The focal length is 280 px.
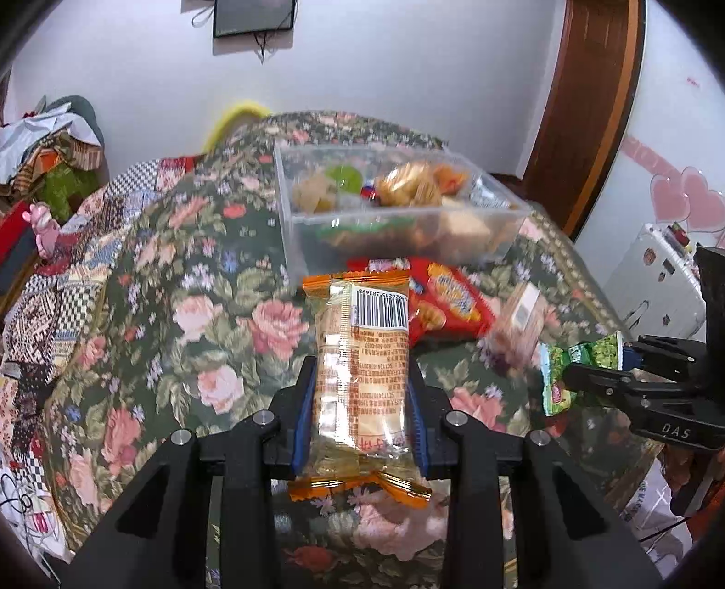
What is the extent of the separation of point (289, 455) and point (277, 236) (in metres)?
0.254

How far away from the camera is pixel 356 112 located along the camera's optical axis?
4.575 ft

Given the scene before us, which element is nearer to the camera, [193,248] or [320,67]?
[193,248]

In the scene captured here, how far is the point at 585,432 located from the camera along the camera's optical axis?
16.1 cm

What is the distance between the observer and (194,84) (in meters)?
0.949

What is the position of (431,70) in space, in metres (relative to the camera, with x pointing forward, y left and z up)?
(1.272, -0.416, 1.347)

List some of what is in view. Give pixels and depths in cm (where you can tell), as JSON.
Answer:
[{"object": "barcode label", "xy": [380, 309], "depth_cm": 11.3}, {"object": "clear plastic rectangular bin", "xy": [407, 226]}, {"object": "rose-patterned dark green cloth", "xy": [187, 318], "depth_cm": 19.6}]

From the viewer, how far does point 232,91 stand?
3.501 feet

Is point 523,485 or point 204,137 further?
point 204,137

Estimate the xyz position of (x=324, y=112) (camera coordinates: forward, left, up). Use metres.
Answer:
(0.699, 0.110, 0.534)

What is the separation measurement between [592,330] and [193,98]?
1.732 meters

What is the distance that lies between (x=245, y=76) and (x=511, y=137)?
193.3 centimetres

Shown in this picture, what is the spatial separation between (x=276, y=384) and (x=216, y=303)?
0.307 feet

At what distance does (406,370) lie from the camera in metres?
0.103

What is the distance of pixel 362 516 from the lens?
0.120m

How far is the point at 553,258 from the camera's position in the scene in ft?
1.063

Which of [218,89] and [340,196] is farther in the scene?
[218,89]

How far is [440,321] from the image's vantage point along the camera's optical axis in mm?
194
